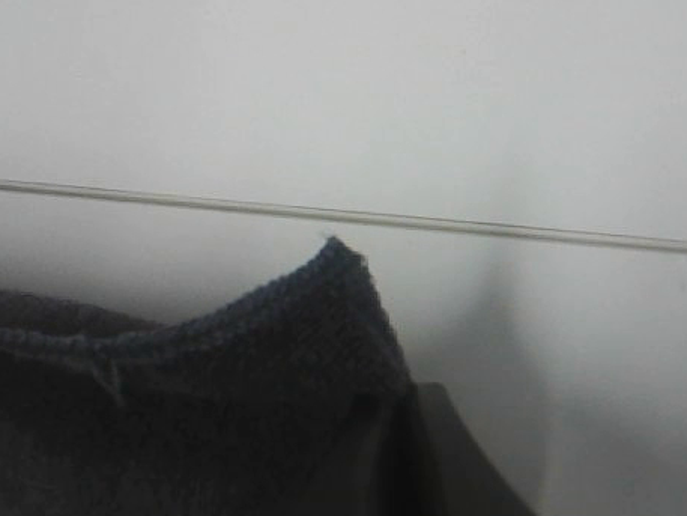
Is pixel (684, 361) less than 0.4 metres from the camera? yes
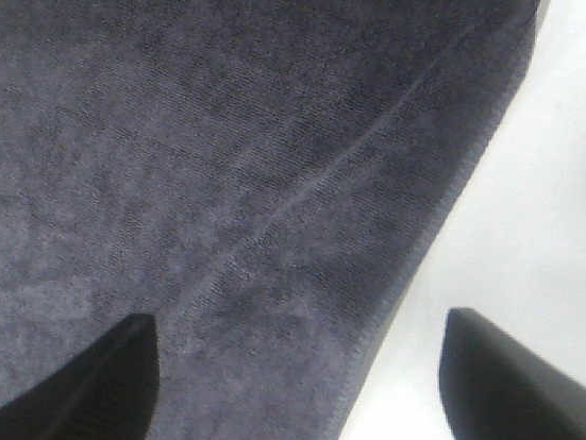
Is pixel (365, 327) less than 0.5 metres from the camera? yes
